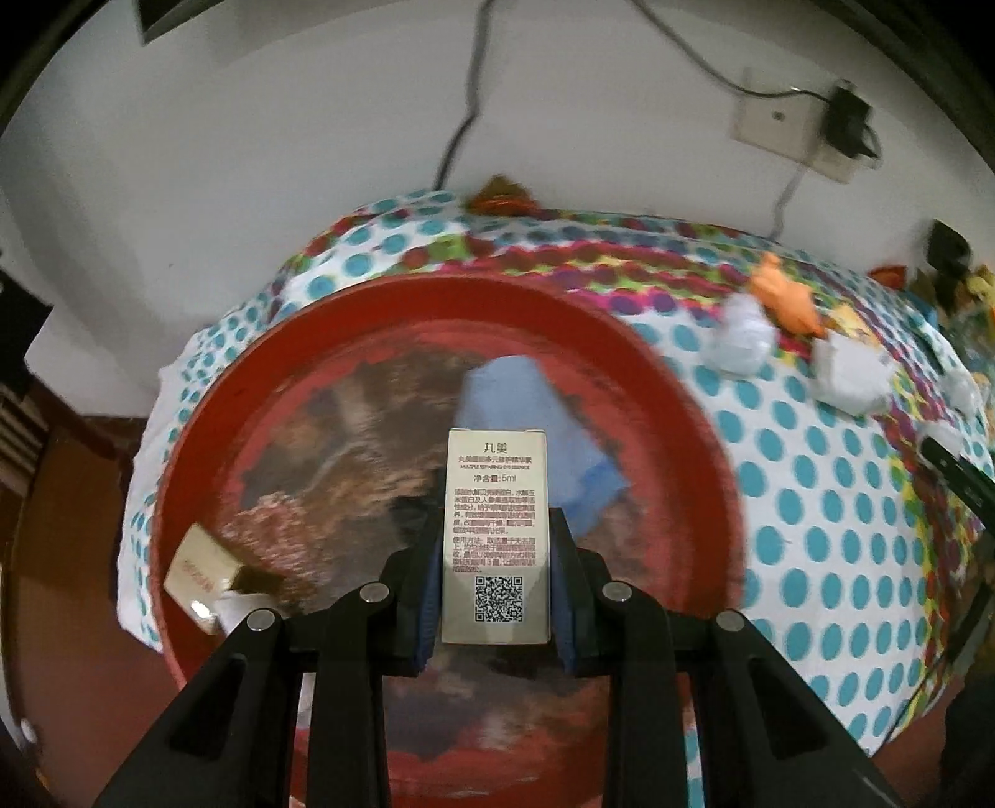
Is the part of the round red tray located at (211, 401) lost if only the right half of the frame is kept?
Answer:
yes
If the image centre were the origin and the x-axis pointed right, would the round red tray located at (211, 401)'s x value be positive or negative?
Answer:
negative
Would the small tan box located at (199, 569) have to move rightward in the picture to reach its centre?
Answer:
yes
